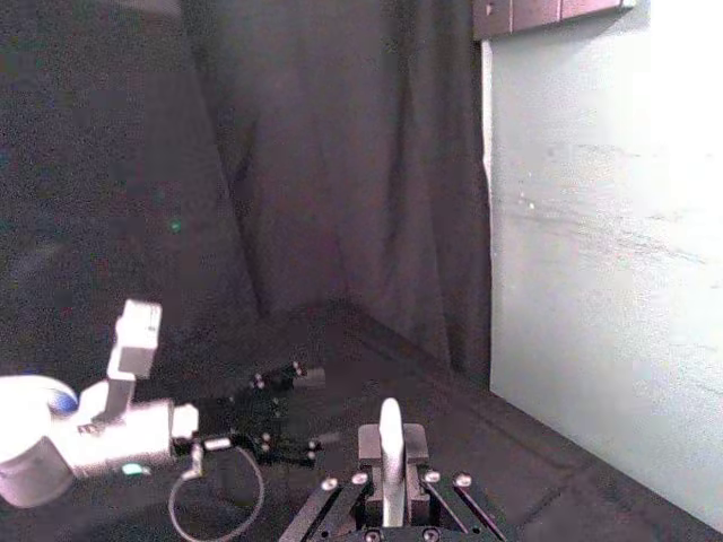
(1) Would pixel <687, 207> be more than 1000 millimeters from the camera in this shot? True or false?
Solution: false
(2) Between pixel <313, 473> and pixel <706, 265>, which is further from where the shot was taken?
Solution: Pixel <706, 265> is deeper.
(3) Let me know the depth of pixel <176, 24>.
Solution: It's roughly 690 millimeters from the lens.
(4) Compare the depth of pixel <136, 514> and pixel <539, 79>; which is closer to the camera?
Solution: Pixel <136, 514> is in front.
